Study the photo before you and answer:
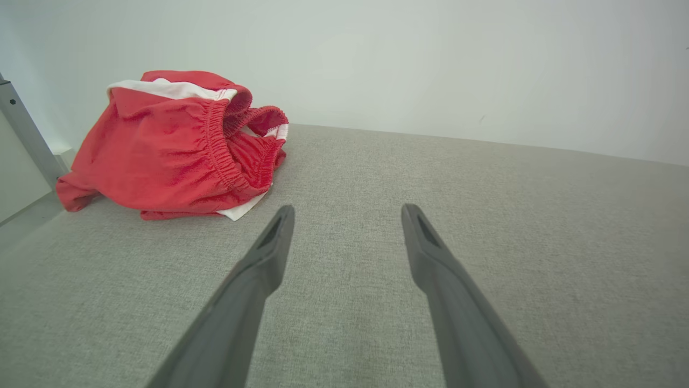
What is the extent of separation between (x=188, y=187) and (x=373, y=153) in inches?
9.32

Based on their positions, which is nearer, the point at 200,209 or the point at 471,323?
the point at 471,323

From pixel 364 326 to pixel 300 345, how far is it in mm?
45

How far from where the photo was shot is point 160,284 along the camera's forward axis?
20.0cm

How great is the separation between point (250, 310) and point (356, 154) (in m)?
0.31

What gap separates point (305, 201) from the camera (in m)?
0.28

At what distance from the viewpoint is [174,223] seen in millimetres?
248

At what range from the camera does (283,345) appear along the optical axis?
172mm

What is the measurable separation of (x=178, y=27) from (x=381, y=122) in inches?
20.21

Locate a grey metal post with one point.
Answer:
(24, 132)

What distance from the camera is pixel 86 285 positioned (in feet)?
0.65

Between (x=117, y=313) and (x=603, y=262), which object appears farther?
(x=603, y=262)

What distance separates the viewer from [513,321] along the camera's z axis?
186mm

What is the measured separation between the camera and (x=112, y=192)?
0.23 metres

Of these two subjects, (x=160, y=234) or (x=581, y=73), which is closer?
(x=160, y=234)

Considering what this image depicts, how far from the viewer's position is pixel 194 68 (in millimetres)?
612

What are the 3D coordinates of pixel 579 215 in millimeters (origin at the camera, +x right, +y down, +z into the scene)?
(260, 10, 274)

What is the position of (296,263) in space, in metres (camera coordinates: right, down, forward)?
(-0.039, 0.048, 0.218)
